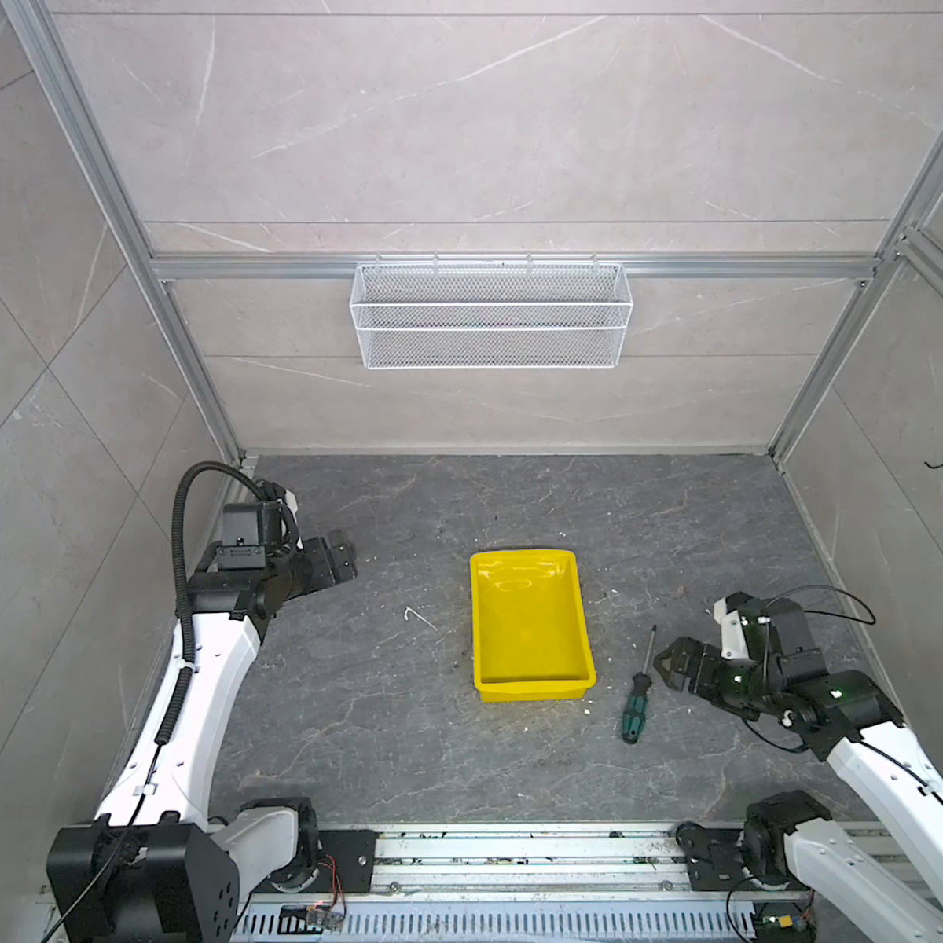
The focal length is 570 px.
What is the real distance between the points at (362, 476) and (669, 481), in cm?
63.8
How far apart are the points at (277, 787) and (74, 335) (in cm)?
68.5
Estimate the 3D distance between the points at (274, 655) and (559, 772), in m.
0.485
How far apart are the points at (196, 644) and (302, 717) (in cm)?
42.8
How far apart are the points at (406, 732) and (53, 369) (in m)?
0.692
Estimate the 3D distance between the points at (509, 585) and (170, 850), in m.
0.703
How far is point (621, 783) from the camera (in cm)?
81.5
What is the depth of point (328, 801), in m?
0.801
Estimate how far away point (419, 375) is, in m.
1.124
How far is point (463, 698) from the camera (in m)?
0.891
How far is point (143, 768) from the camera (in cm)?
41.9
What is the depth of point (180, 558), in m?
0.544
